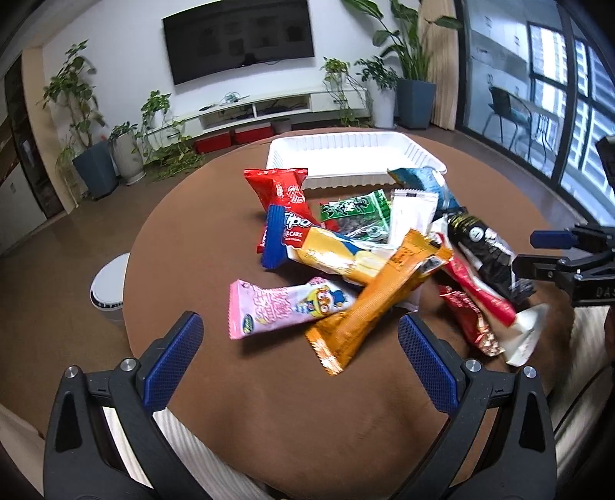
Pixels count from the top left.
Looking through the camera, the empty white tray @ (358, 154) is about 0.490 m away.
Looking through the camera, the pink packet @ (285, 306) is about 0.182 m away.
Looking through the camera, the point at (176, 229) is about 0.337 m away.
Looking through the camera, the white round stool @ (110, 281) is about 0.450 m away.
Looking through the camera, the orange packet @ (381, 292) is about 0.164 m away.
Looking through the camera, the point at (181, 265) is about 0.274 m away.
